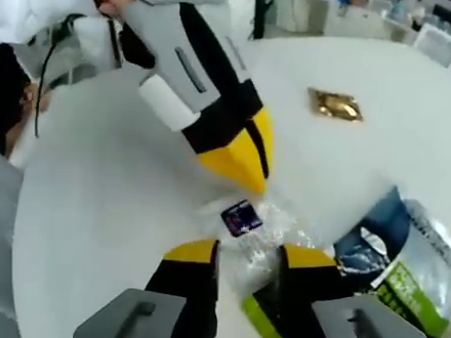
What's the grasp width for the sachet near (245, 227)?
22 millimetres
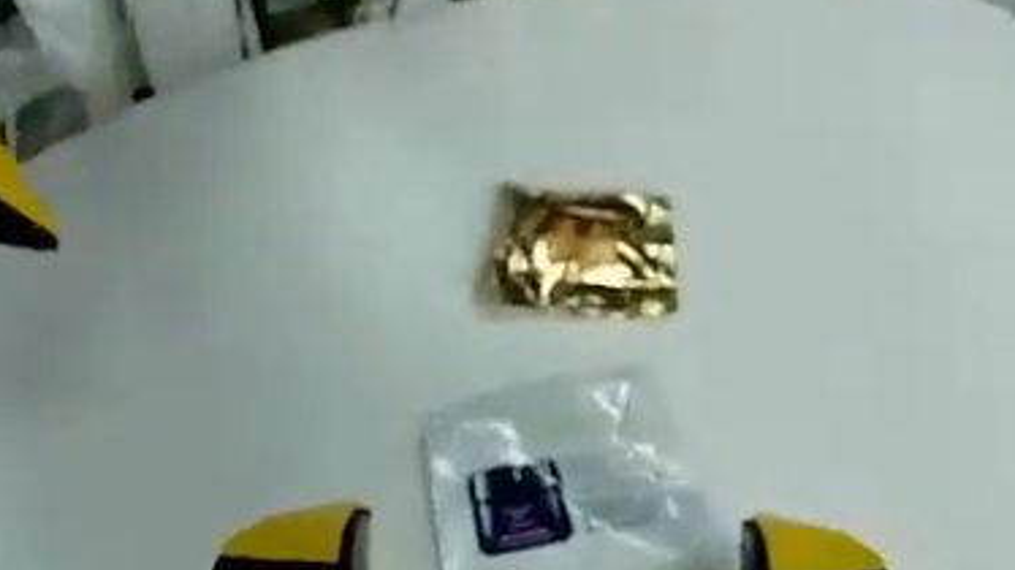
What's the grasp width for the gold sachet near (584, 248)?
63 millimetres
